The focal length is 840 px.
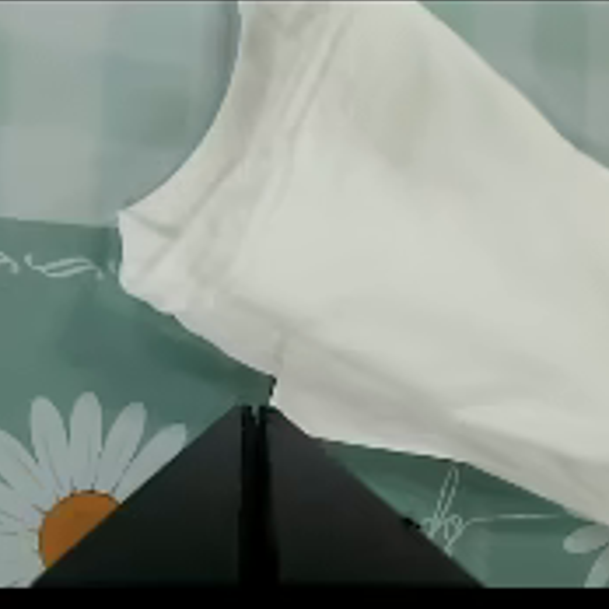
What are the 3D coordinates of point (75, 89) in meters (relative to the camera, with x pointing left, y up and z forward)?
(0.098, 0.092, 0.357)

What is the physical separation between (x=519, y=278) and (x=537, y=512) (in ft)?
0.408

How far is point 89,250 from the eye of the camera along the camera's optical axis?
0.354m

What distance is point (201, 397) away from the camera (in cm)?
37.1

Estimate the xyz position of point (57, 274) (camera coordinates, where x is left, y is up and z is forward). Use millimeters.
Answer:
(103, 12, 348)

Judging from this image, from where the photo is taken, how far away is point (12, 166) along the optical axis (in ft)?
1.125

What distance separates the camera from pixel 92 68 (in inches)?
14.21

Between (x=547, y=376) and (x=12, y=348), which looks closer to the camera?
(x=12, y=348)

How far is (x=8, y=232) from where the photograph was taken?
34.0 cm

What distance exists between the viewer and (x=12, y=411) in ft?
1.099

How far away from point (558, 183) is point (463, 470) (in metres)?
0.167

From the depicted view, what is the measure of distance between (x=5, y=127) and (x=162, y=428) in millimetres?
143

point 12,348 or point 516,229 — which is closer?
point 12,348

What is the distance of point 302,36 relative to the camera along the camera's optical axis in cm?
40.7

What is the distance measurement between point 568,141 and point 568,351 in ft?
0.384

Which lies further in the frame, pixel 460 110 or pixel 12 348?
pixel 460 110

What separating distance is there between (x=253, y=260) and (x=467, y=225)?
12.3cm

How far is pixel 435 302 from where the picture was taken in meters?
0.430

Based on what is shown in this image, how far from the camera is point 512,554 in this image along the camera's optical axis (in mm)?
438

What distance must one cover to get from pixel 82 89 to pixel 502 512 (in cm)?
29.2

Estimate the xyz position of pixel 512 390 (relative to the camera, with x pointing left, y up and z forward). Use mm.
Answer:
(-109, -45, 446)
